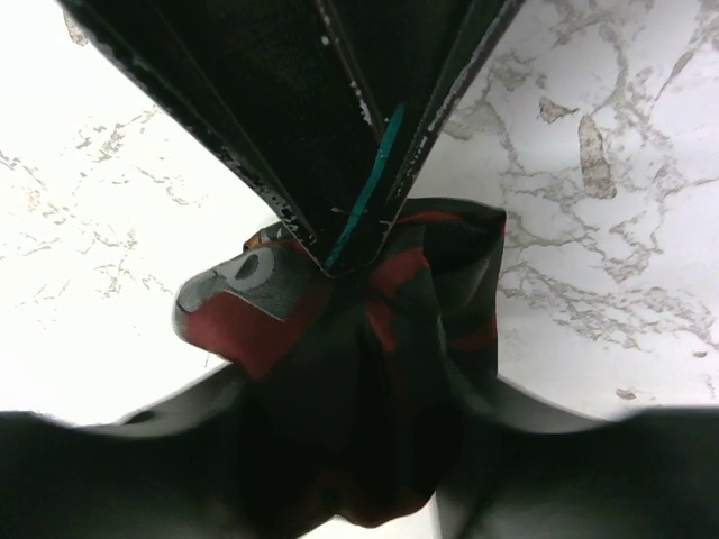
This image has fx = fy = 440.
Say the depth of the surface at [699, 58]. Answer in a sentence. Looking through the camera, the surface at [699, 58] is about 124 millimetres away.
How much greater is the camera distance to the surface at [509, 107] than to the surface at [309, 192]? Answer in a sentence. From the camera, the surface at [509, 107] is more distant than the surface at [309, 192] by 49 millimetres.
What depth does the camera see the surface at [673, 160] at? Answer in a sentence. The distance between the camera and the surface at [673, 160] comes out to 133 millimetres.
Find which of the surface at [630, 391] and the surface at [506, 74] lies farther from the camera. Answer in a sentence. Of the surface at [630, 391] and the surface at [506, 74], the one with the larger depth is the surface at [630, 391].
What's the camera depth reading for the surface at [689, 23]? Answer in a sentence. The depth of the surface at [689, 23] is 122 millimetres.
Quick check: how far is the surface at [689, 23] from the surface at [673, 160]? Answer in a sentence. From the surface at [689, 23] to the surface at [673, 160] it is 37 millimetres.
